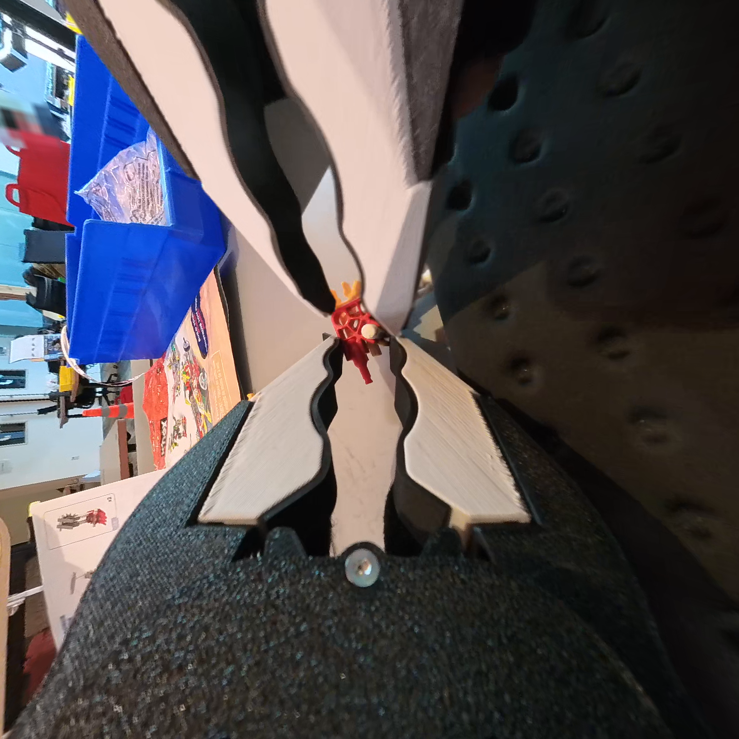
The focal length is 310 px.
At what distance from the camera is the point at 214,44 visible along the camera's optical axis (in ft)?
0.222

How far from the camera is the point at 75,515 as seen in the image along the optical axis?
35.0 centimetres

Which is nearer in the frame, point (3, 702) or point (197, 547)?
point (197, 547)

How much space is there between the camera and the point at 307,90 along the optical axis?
0.203 ft

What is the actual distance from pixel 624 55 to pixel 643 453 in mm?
103

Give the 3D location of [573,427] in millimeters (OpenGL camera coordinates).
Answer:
(58, -16, -88)

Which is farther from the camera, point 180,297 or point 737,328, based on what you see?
point 180,297

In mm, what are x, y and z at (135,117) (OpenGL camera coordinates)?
(-257, 276, -340)

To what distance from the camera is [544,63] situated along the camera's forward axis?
3.69 inches

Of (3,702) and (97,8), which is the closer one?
(97,8)

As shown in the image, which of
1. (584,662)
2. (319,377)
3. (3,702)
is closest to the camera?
(584,662)

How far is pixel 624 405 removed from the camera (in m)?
0.080

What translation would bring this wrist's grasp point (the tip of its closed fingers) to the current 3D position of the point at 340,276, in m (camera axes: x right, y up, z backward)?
(-0.018, 0.041, -0.036)

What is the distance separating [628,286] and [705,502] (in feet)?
0.173

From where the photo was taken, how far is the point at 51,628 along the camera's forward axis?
0.333m

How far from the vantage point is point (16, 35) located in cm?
175.0

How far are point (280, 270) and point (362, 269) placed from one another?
0.036m

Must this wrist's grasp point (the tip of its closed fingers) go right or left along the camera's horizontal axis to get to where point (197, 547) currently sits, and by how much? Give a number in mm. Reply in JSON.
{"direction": "left", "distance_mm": 32}

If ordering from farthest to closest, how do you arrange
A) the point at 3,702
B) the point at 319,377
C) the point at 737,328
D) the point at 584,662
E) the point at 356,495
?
the point at 3,702
the point at 356,495
the point at 319,377
the point at 737,328
the point at 584,662

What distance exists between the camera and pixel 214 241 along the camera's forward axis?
0.962ft

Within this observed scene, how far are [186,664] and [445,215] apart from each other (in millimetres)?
134

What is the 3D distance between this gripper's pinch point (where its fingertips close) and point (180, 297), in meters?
0.294

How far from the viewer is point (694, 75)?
0.072 metres

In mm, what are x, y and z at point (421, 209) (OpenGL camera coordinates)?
(12, 37, -73)

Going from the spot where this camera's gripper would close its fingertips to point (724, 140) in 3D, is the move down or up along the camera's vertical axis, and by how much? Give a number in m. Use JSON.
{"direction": "up", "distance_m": 0.035}

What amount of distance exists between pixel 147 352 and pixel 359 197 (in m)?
0.479

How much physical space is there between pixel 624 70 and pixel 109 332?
0.462m
